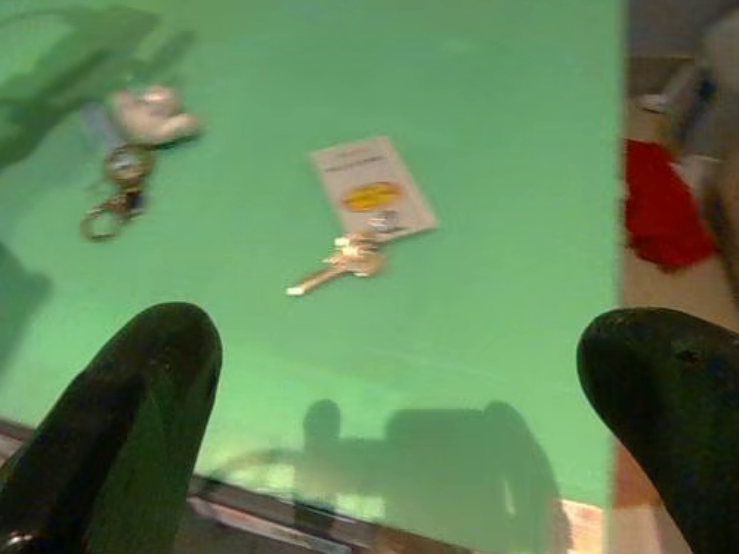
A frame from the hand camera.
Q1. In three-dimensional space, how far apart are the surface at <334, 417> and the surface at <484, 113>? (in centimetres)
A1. 22

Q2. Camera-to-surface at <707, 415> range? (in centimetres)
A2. 7

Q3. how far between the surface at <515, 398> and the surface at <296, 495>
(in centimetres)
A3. 11

